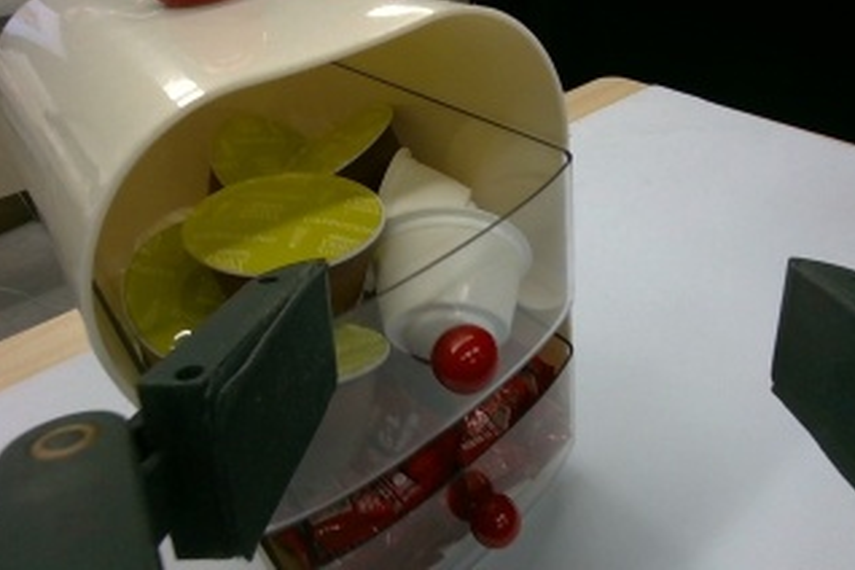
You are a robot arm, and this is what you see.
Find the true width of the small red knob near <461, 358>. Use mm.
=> It's about 16 mm across.
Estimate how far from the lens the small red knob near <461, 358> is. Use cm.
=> It's 14 cm away.
